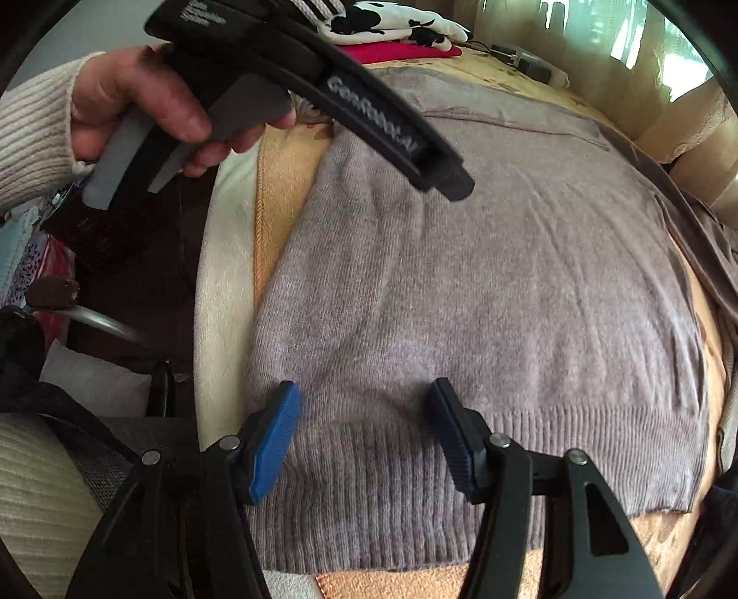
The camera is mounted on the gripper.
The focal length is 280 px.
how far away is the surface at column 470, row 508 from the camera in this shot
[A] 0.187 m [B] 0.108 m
[B] 0.108 m
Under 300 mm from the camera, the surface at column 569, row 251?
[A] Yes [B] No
[A] Yes
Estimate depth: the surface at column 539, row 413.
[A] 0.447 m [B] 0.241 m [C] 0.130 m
[C] 0.130 m
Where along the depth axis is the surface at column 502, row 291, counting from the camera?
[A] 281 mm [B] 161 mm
[B] 161 mm
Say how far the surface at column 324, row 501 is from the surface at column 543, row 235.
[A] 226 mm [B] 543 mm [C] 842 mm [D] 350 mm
[A] 226 mm
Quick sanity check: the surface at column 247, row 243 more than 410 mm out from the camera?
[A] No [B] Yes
[A] No
